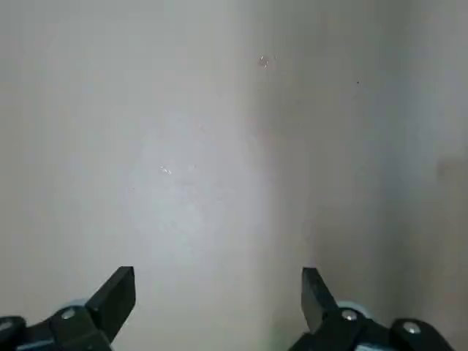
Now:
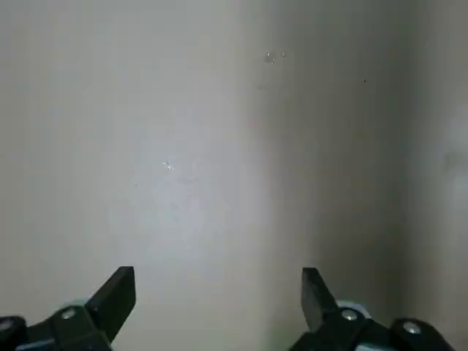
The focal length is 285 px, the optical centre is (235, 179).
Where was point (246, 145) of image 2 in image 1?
[243, 147]
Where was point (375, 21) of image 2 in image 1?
[368, 23]
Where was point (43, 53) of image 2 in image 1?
[42, 60]
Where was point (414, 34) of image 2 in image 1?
[407, 35]
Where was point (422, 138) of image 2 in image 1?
[418, 138]
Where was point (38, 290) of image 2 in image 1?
[40, 294]
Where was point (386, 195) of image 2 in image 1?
[383, 195]
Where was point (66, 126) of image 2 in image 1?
[66, 132]
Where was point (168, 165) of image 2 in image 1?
[166, 168]
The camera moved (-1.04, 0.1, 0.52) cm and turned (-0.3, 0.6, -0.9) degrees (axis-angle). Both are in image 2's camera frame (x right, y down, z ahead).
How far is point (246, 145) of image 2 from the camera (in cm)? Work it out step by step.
Same point in image 1: (243, 147)
Lens distortion: small
Corrected for the turn = (243, 147) rotated by (0.3, -0.6, 0.9) degrees = (241, 146)
Disparity in x = 241 − 246 = -5 px, too small to triangulate
Depth ≈ 53.5 cm
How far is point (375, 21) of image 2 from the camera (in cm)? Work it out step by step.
Same point in image 1: (368, 23)
Lens distortion: small
Corrected for the turn = (368, 23) rotated by (0.3, -0.6, 0.9) degrees = (367, 24)
Disparity in x = 367 − 375 = -8 px, too small to triangulate
Depth ≈ 49.1 cm
